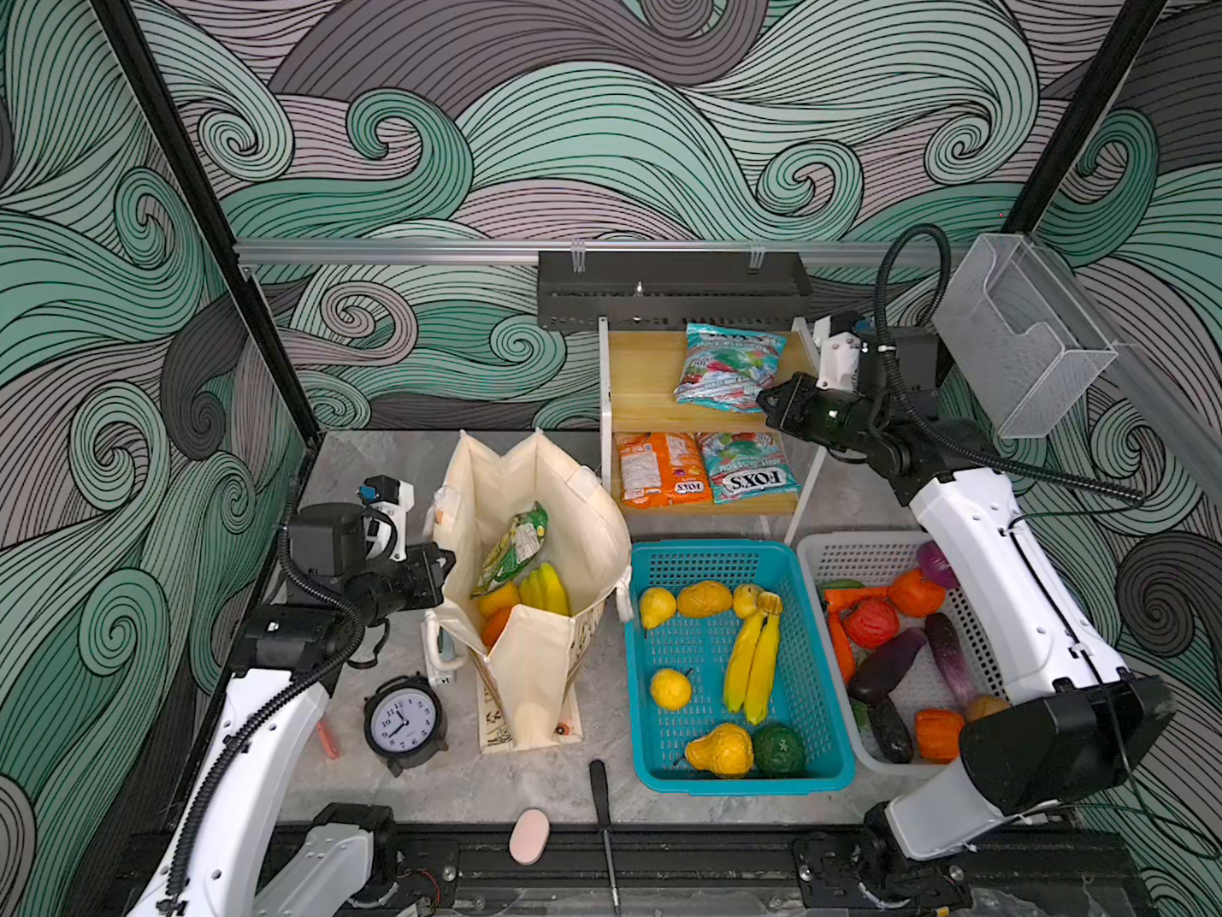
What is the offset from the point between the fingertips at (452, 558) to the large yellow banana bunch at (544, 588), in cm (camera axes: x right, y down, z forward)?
10.2, 6.6, 16.8
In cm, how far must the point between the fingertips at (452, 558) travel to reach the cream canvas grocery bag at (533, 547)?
21.3
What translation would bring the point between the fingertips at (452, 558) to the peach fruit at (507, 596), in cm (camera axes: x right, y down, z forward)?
4.6, 7.9, 18.0
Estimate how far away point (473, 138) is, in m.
0.86
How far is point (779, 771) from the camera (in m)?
0.79
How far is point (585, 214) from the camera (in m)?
0.93
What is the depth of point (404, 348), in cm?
113.8
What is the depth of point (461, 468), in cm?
81.2
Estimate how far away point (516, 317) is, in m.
1.09
